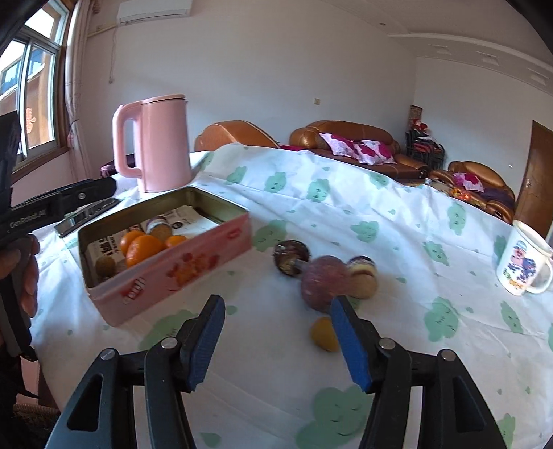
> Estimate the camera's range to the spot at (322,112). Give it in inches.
110.1 in, roughly.
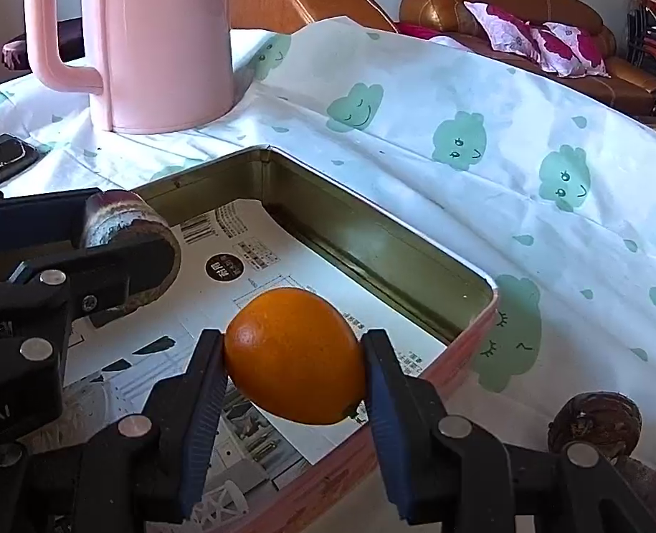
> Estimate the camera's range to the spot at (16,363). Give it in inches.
2.6 in, roughly.
